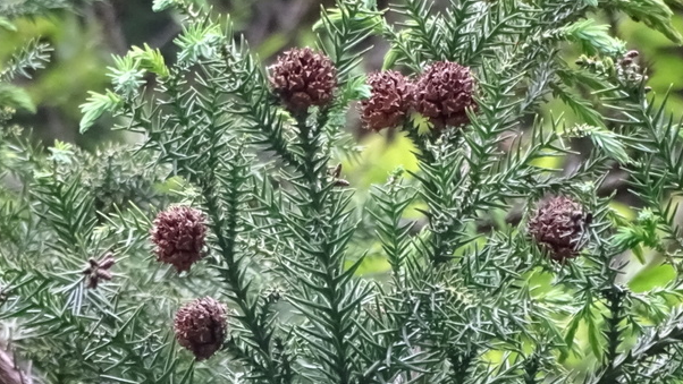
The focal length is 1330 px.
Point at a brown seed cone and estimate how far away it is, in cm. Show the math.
Pixel: (303, 78)
Endpoints: (267, 70), (337, 86)
Size in pixels = √((337 − 267)² + (86 − 70)²) = 72 px
Actual size ≈ 1.8 cm
Depth = focal length × actual size ÷ size in pixels = 1330 × 1.8 ÷ 72 = 33.2 cm
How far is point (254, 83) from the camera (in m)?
0.343
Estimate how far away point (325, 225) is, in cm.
34.6
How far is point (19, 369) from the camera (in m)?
0.475
